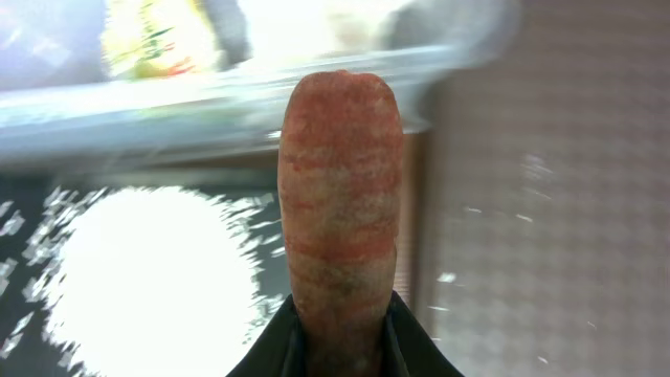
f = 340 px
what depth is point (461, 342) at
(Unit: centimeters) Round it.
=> 20 centimeters.
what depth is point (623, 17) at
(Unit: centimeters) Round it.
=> 22 centimeters.
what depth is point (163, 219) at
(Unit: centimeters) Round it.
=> 21 centimeters.
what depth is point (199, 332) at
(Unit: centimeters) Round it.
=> 21 centimeters.
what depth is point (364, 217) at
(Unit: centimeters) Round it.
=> 7 centimeters.
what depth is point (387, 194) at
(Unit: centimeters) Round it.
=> 7 centimeters.
